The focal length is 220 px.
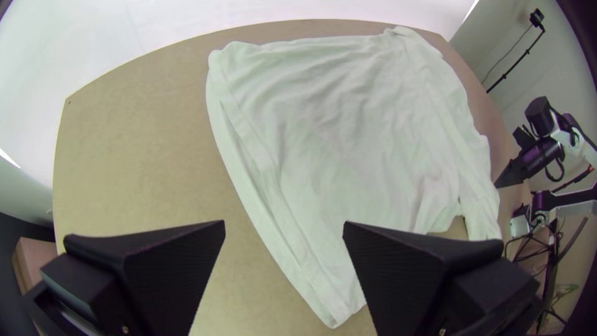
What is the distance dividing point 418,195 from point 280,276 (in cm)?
23.6

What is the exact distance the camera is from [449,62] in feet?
1.530

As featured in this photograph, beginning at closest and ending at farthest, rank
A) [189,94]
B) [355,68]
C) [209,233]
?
[209,233] < [189,94] < [355,68]

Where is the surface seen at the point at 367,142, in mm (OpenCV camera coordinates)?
(122, -41, 301)

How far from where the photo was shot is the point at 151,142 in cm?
26.2

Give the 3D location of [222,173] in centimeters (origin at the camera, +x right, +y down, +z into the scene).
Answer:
(-7.8, 0.4, 26.1)

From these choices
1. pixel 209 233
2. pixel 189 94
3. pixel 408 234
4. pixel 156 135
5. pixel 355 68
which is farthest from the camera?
pixel 355 68

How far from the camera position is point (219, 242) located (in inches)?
3.87

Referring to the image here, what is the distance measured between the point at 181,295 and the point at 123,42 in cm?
47.2

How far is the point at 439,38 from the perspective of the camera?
52.9 centimetres

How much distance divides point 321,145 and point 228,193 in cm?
13.9

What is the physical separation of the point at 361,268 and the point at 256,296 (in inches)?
6.95

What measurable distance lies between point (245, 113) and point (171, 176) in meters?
0.134

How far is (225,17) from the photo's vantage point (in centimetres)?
35.4

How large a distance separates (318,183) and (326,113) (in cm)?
11.2

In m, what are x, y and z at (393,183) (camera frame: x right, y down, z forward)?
(0.158, 0.019, 0.285)

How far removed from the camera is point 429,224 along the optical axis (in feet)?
0.811

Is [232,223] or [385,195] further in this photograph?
[385,195]

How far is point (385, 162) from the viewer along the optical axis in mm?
293

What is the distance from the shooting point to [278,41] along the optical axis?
364 mm

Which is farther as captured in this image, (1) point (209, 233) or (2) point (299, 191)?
(2) point (299, 191)

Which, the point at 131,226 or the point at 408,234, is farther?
the point at 131,226

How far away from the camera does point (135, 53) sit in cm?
31.8
